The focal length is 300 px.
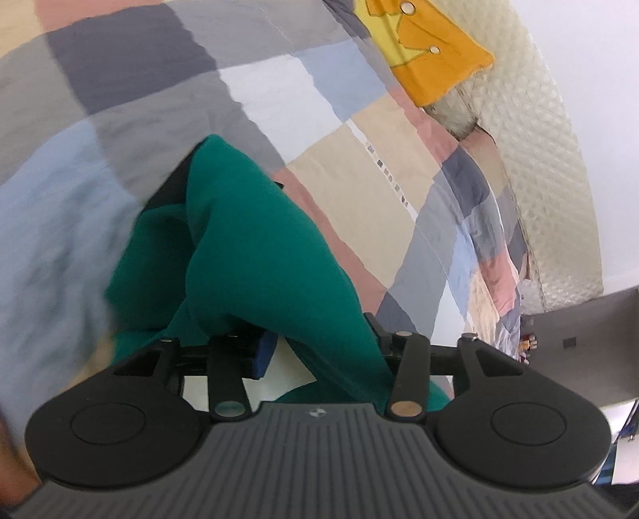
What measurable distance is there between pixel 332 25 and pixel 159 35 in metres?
0.46

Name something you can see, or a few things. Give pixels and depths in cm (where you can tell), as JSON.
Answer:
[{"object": "checked quilt", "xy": [359, 191], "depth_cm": 47.3}, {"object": "cream quilted headboard", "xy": [550, 179], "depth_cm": 87.0}, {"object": "green garment", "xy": [255, 255]}, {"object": "orange pillow", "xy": [431, 60], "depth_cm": 72.7}, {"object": "black band", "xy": [170, 191]}]

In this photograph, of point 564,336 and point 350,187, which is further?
point 564,336

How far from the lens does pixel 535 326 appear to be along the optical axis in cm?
127.8

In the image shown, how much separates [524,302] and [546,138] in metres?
0.81

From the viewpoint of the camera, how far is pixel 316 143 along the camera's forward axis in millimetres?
429

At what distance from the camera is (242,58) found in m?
0.36

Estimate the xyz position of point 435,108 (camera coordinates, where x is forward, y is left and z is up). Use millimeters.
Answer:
(936, -421, 504)

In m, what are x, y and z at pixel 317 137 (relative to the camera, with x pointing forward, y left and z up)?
(0.435, 0.002, 0.169)

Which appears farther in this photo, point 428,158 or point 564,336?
point 564,336

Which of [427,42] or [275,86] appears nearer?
[275,86]

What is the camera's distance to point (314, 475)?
0.137ft

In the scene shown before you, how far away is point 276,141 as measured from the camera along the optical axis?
37.4 centimetres

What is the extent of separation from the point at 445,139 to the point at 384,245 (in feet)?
1.57

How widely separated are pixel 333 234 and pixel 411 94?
62.9 centimetres

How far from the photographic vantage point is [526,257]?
1059mm

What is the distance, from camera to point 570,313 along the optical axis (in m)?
1.12

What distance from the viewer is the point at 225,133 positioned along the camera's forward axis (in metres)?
0.32
